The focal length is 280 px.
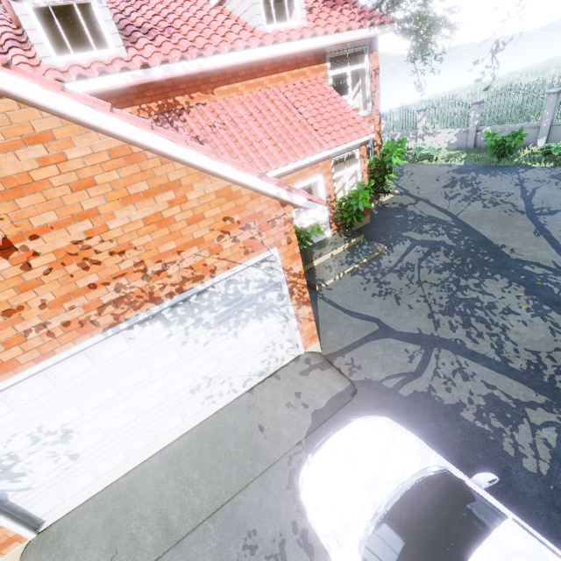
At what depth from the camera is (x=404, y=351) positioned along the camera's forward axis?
586 cm

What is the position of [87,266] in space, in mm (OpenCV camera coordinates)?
(-2318, -163, 3363)

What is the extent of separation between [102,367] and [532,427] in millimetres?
6399

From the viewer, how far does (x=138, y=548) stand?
13.1 ft

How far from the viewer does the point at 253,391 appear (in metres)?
5.50

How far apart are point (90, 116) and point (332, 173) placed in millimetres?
8059

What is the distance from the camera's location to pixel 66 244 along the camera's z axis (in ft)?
10.4

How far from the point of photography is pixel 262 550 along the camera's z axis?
3.75 meters

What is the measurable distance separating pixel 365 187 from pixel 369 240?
71.5 inches

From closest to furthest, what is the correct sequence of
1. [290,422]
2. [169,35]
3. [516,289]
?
[290,422], [516,289], [169,35]

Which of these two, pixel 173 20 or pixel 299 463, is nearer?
pixel 299 463

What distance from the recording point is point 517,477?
378 cm

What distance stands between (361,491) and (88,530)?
412 centimetres

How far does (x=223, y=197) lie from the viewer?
3.94 metres

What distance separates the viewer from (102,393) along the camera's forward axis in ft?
13.5

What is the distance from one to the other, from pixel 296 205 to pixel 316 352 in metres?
3.27

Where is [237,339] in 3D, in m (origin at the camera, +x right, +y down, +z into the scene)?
(-0.79, 1.07, 5.09)

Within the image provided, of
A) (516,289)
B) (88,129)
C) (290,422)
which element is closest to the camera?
(88,129)

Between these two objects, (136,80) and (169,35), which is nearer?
(136,80)

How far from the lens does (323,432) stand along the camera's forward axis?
4.86m

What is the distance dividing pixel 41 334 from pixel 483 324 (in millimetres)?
7651

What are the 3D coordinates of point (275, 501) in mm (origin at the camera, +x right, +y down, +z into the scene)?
(-72, 3289, 4168)

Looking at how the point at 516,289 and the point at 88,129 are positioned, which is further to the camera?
the point at 516,289
